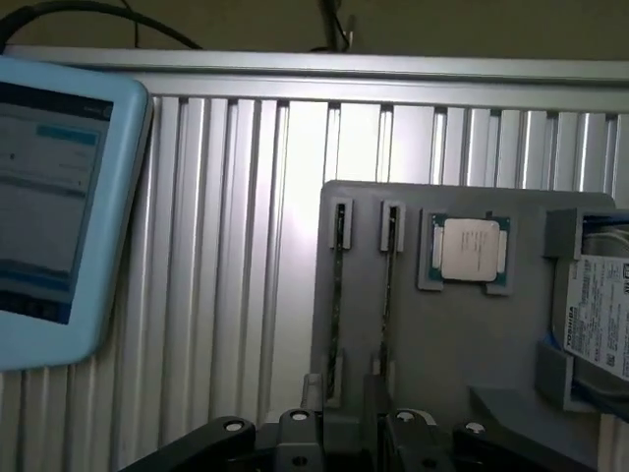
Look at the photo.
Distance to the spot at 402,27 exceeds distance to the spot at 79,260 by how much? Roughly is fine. approximately 86 cm
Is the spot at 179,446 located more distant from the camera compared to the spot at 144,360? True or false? false
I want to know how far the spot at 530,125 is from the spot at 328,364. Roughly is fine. approximately 22 cm
